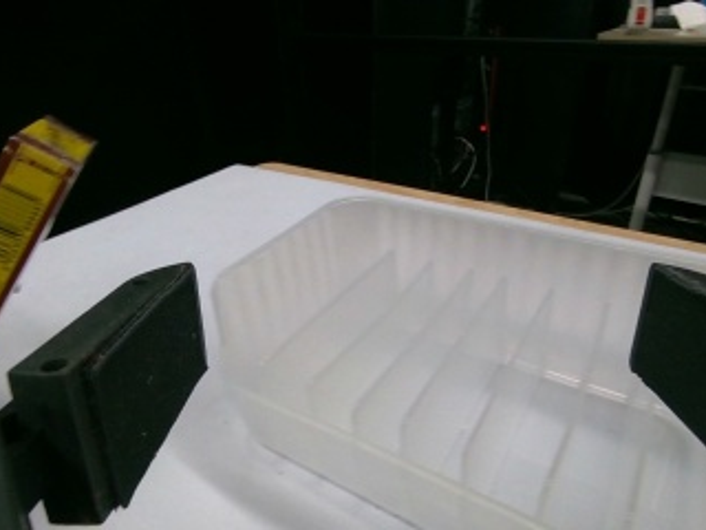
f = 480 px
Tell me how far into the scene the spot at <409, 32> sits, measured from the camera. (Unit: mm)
1534 millimeters.
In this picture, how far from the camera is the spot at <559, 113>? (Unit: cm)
155.9 centimeters.
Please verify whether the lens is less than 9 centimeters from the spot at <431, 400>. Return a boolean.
False
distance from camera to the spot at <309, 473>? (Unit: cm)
24.3 centimeters.
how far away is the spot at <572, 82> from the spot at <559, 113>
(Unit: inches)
4.3 inches.
